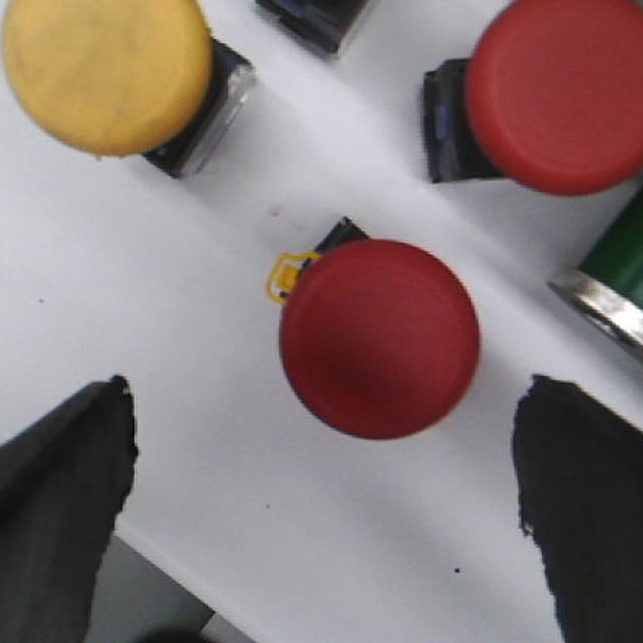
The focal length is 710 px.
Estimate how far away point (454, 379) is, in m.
0.134
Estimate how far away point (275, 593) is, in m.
0.213
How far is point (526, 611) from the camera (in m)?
0.214
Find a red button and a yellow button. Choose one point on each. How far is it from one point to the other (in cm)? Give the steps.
Red button: at (572, 90), depth ≈ 12.8 cm
Yellow button: at (106, 36), depth ≈ 12.8 cm
Difference across the image ≈ 8.4 cm
Depth difference = 12.8 − 12.8 = 0.0 cm
Straight-line distance = √(difference across the image² + depth difference²) = √(8.4² + 0.0²) = 8.4 cm
